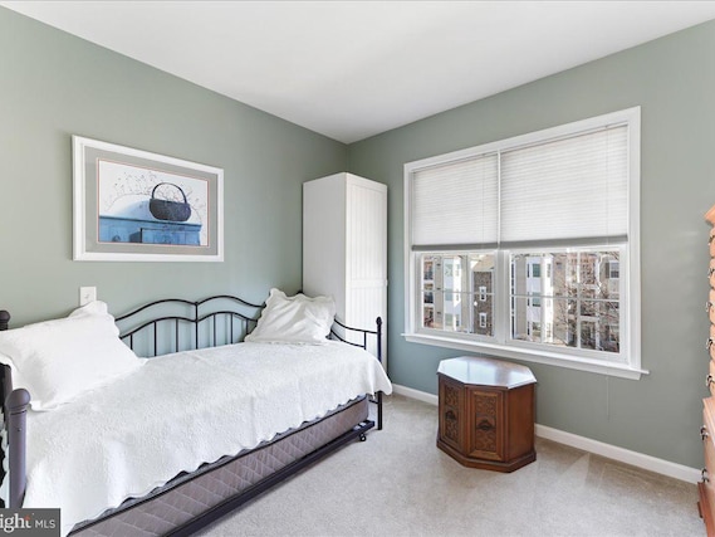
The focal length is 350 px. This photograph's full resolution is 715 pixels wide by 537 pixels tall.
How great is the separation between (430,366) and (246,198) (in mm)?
2193

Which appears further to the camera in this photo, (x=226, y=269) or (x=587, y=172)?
(x=226, y=269)

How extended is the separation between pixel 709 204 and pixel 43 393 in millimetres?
3444

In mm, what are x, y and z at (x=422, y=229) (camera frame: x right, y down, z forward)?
(626, -367, 3301)

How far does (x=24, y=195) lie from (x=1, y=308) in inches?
24.2

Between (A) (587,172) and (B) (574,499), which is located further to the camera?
(A) (587,172)

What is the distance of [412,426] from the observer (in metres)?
2.73

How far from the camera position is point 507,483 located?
6.52 ft

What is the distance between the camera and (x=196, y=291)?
2736 millimetres

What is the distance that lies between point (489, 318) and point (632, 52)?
202 cm

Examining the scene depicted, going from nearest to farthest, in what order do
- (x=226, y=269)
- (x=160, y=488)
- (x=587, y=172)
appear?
1. (x=160, y=488)
2. (x=587, y=172)
3. (x=226, y=269)

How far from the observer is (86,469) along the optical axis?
1331 millimetres

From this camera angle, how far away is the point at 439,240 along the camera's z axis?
317cm

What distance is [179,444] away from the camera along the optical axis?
5.17 ft

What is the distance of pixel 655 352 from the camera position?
205cm

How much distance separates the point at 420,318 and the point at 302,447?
5.35ft

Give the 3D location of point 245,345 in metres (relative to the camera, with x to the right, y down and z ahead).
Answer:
(-0.84, 0.58, 2.74)

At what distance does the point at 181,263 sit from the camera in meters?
2.65

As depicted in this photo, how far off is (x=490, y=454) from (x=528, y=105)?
2.45 meters

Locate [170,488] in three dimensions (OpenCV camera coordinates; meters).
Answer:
(-0.81, 0.96, 1.59)

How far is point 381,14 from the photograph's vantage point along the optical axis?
6.30 feet

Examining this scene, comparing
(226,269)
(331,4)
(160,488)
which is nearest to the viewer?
(160,488)

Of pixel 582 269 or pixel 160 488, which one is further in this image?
pixel 582 269
